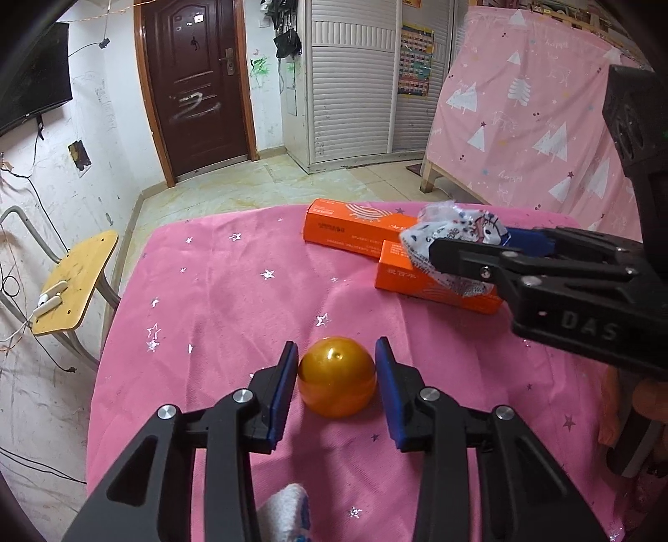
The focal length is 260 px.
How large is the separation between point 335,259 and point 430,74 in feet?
7.971

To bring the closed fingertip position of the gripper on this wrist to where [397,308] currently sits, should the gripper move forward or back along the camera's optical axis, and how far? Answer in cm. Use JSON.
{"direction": "forward", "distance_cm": 3.2}

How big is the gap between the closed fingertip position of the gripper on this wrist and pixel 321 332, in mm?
23

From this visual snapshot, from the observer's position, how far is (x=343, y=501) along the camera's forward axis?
0.088m

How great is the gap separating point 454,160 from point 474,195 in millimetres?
256

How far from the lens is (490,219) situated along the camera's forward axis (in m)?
0.125

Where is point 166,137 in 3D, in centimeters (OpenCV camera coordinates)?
(-146.5, -127.6, 158.5)

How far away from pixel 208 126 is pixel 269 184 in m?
0.882

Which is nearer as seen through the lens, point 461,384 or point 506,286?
point 506,286

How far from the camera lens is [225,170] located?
2003 millimetres

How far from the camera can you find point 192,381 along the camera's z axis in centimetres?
12.5

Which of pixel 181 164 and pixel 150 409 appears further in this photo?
pixel 181 164

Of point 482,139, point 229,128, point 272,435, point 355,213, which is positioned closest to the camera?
point 272,435

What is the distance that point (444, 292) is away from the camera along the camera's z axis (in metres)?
0.158

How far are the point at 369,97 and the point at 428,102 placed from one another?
0.675 m

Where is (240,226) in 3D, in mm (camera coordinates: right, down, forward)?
(-84, -52, 213)

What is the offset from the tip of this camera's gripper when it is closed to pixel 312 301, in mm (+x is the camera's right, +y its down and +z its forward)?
(-15, -24, 35)

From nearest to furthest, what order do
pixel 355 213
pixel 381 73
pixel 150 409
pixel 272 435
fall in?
pixel 272 435 → pixel 150 409 → pixel 355 213 → pixel 381 73

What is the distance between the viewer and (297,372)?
0.357ft

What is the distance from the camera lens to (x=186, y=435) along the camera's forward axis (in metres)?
0.060

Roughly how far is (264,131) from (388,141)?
1.128 meters

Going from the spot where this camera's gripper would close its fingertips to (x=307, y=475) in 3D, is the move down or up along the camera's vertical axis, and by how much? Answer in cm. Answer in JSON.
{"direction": "down", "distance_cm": 5.6}

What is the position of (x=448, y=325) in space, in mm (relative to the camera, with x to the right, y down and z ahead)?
(73, 27, 154)

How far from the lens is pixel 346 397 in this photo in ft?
0.347

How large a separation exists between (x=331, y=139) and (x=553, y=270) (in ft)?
6.564

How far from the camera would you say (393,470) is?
9.8cm

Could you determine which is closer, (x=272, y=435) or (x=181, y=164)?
(x=272, y=435)
